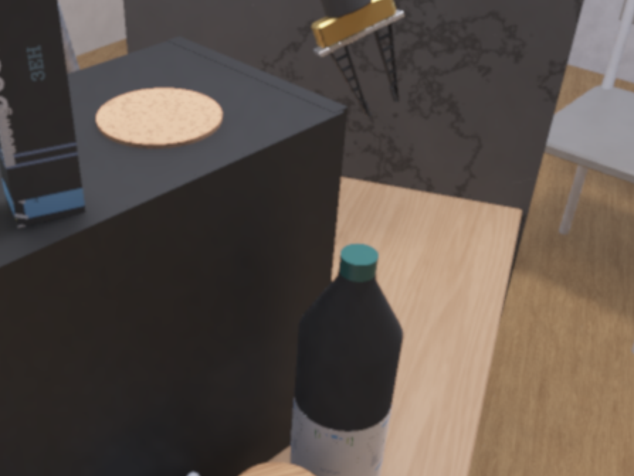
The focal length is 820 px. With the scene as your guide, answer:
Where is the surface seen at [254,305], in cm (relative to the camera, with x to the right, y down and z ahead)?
(-5.5, 6.0, 72.4)

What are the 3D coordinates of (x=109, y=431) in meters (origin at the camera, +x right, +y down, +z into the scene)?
(-0.168, 0.157, 0.646)

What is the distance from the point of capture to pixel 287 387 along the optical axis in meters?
0.829

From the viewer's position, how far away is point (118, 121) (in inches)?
26.04

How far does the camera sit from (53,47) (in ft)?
1.593

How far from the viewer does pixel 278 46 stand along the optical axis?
1292mm

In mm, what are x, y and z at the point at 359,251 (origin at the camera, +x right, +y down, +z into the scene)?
(33, 11, 658)

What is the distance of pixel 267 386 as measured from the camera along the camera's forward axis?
79.9cm

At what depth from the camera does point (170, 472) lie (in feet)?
2.418

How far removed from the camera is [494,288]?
1.153m

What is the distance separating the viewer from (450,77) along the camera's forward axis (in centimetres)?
124.7

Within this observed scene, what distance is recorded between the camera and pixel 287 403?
0.842 metres
